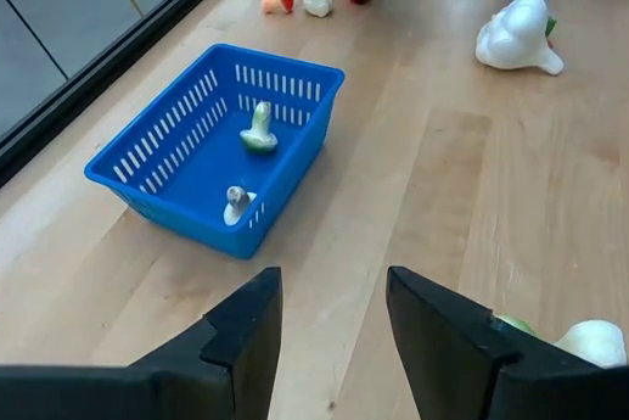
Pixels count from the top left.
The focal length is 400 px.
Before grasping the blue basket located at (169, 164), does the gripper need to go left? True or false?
True.
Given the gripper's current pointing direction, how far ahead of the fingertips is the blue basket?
193 millimetres.
